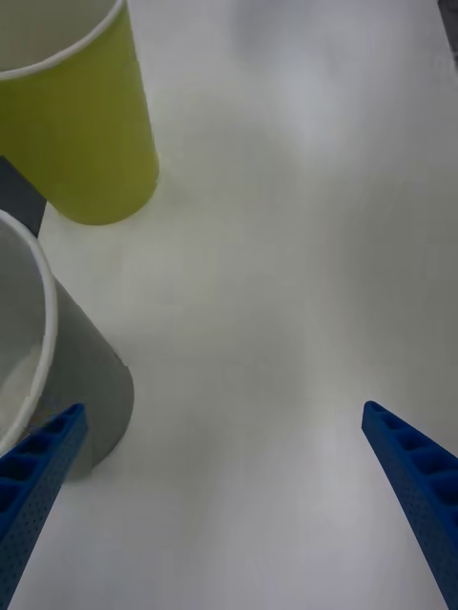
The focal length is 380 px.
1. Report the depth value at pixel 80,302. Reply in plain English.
From the lens, pixel 80,302 is about 46 centimeters away.
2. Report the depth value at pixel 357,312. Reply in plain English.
From the lens, pixel 357,312 is about 43 centimeters away.
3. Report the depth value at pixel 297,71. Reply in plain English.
From the lens, pixel 297,71 is about 60 centimeters away.
